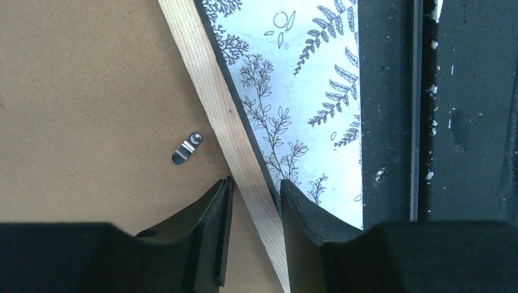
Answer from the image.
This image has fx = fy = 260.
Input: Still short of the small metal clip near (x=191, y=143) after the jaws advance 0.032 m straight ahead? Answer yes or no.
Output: No.
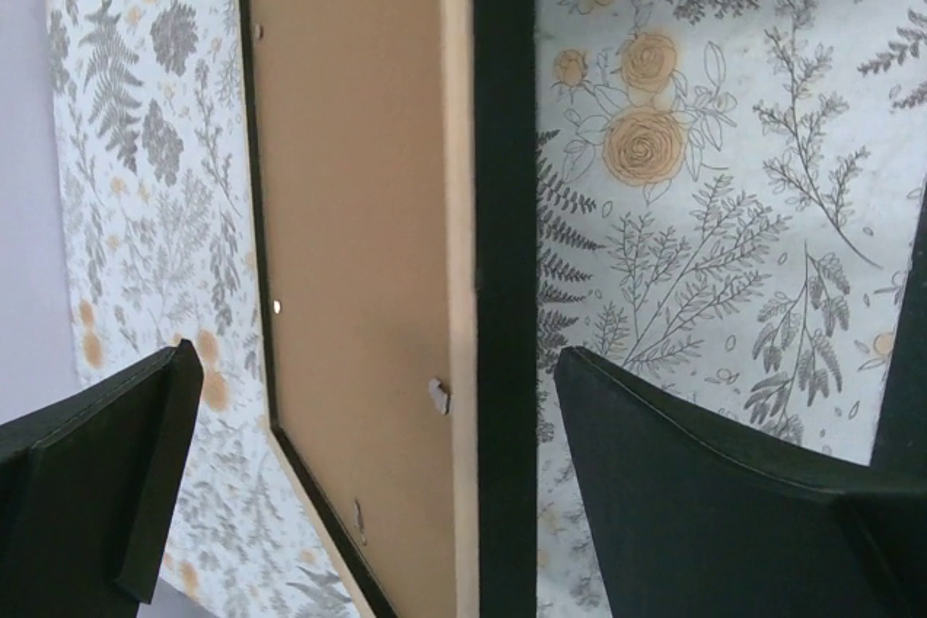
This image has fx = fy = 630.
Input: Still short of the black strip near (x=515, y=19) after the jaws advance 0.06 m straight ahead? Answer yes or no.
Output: No.
